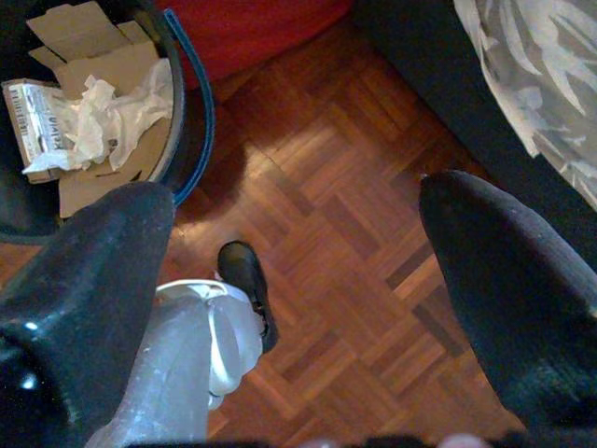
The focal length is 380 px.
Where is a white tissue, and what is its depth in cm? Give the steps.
Position in the image: (104, 125)
Edge pixels: (87, 79), (105, 157)
Size in pixels = √((105 − 87)² + (157 − 79)²) = 80 px
Real size ≈ 10.7 cm
Distance = focal length × real size ÷ size in pixels = 380 × 10.7 ÷ 80 = 50.8 cm
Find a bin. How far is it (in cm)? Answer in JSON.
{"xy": [30, 221], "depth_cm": 44.9}
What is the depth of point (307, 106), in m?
0.66
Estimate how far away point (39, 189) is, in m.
0.50
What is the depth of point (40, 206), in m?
0.48
